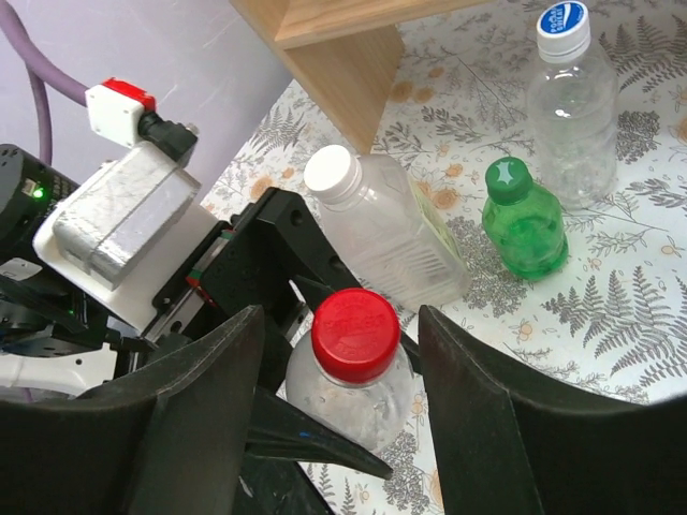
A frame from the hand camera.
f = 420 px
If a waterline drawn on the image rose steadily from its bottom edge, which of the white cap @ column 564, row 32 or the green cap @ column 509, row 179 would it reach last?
The white cap
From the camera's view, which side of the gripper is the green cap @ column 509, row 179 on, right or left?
Right
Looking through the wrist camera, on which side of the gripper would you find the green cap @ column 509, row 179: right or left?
Right
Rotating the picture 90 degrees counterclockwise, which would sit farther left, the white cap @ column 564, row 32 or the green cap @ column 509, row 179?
The white cap
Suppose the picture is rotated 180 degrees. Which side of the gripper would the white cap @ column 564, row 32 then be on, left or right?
Left
